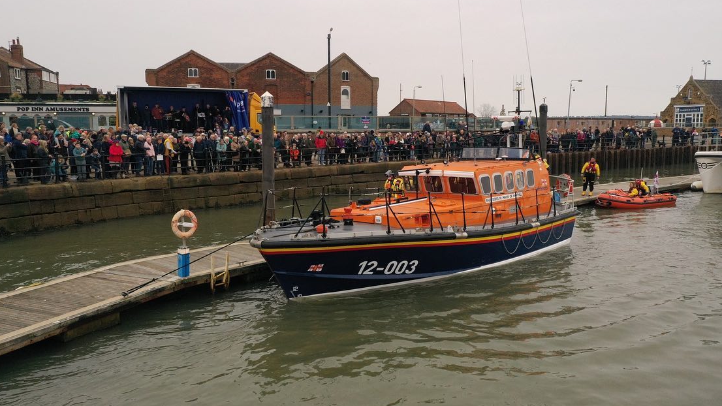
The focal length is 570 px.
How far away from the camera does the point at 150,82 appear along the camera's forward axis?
145 feet

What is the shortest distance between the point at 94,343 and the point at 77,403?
6.24ft

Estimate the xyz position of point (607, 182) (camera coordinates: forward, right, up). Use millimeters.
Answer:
(31421, 13559, 1133)

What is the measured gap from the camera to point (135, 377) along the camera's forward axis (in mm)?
8043

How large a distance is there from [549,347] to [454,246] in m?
3.16

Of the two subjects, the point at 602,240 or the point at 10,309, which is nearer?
the point at 10,309

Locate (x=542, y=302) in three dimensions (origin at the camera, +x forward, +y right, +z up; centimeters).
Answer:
(1123, 358, -196)

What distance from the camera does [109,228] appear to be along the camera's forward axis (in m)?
17.1

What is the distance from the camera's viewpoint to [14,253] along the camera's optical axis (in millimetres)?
14102

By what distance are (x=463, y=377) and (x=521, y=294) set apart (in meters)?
4.02

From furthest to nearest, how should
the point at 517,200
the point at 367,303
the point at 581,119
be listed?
the point at 581,119 → the point at 517,200 → the point at 367,303

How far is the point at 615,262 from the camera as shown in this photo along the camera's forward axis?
14.1 metres

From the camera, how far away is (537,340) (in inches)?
370

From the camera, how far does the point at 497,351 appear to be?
8958mm

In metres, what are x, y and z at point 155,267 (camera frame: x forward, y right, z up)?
(11.71, -4.23, -1.32)

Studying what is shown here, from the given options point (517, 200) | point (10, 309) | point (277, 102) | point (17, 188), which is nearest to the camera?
point (10, 309)

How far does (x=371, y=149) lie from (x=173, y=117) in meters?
8.99

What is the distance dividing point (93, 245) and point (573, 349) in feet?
39.8

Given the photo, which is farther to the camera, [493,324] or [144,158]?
[144,158]

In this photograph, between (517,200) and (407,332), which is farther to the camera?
(517,200)

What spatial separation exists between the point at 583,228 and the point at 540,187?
4.82 meters

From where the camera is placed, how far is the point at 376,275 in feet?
36.3

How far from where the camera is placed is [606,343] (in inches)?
367
